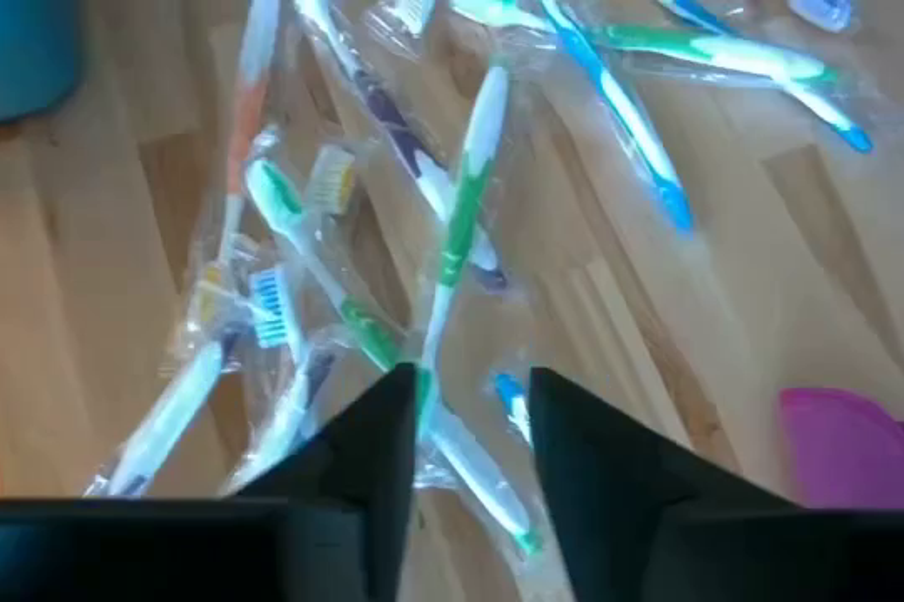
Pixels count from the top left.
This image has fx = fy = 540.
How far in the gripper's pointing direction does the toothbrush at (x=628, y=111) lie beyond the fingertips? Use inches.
Estimated 6.5 inches.
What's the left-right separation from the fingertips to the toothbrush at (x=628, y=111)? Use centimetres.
8.2 centimetres right or so.
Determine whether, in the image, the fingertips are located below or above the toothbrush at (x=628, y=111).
The fingertips appear below the toothbrush at (x=628, y=111) in the image.
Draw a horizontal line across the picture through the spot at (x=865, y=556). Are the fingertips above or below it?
The fingertips appear above the spot at (x=865, y=556) in the picture.
